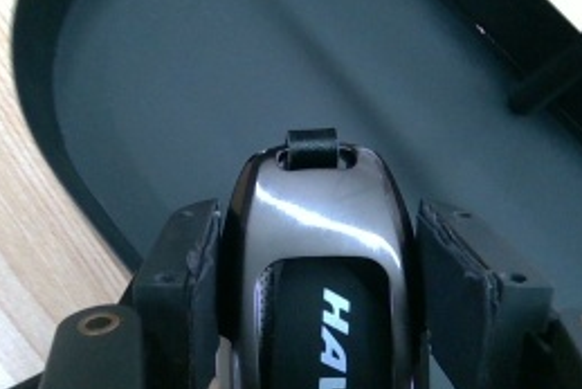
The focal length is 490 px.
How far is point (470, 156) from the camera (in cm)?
17.6
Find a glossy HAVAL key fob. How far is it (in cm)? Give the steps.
Pixel: (322, 360)
Edge pixels: (221, 305), (419, 305)
Size in pixels = 419 - 221 = 198 px
Actual size ≈ 3.6 cm
Depth = focal length × actual size / size in pixels = 490 × 3.6 / 198 = 8.9 cm
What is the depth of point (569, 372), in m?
0.061
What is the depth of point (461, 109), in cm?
18.0
